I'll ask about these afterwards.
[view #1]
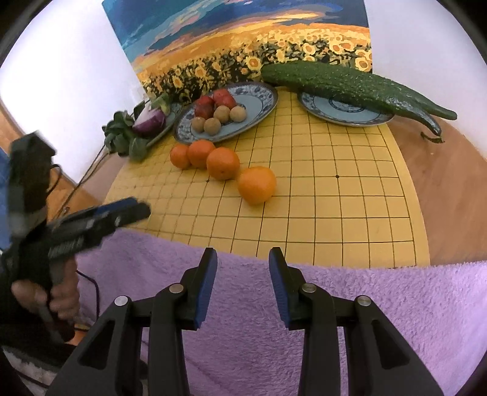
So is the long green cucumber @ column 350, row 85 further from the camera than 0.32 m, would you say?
Nope
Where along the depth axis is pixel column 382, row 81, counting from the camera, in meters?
0.156 m
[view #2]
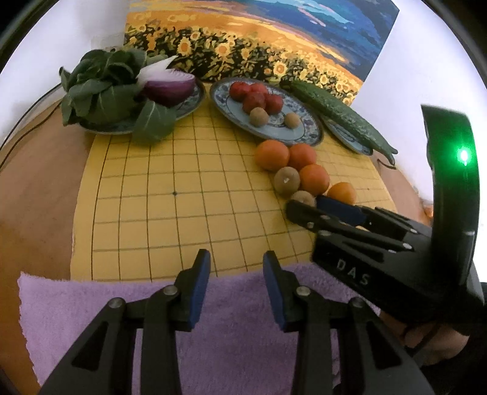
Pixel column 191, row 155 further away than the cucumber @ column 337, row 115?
Nope
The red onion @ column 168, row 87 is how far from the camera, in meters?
0.147 m
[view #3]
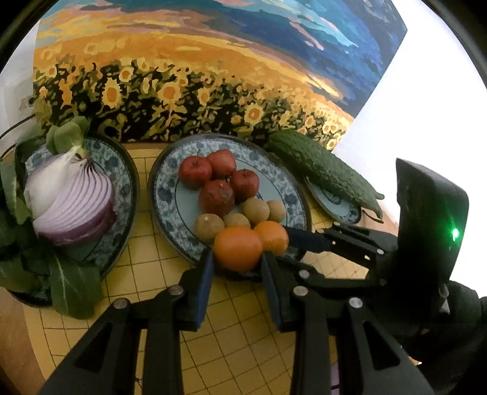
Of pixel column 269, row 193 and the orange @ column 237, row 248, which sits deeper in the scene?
Pixel column 269, row 193
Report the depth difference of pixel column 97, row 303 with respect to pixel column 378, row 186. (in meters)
-0.288 m
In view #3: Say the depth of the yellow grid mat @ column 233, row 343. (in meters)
0.119 m
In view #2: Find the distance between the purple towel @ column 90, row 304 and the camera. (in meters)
0.086 m
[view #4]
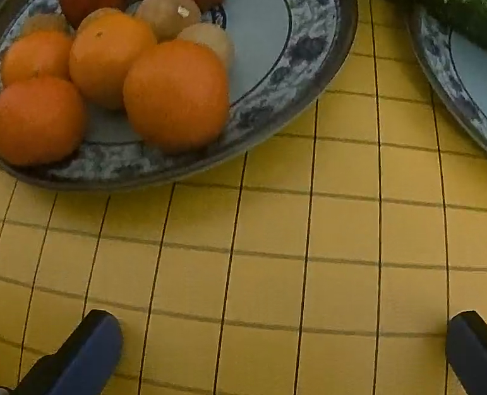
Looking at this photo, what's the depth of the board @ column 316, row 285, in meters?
0.116 m
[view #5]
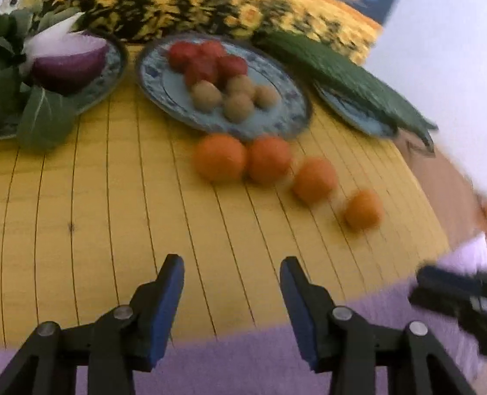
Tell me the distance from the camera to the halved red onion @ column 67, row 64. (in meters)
0.131 m
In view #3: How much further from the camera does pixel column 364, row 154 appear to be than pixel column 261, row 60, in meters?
0.185 m
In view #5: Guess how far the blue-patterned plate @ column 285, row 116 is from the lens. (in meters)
0.246 m
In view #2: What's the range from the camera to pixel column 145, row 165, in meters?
0.156 m
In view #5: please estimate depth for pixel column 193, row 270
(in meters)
0.146 m
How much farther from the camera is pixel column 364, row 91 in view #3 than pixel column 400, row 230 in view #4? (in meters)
0.106 m
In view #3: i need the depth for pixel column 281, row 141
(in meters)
0.216 m
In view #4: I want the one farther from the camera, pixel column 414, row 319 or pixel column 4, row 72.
Pixel column 4, row 72
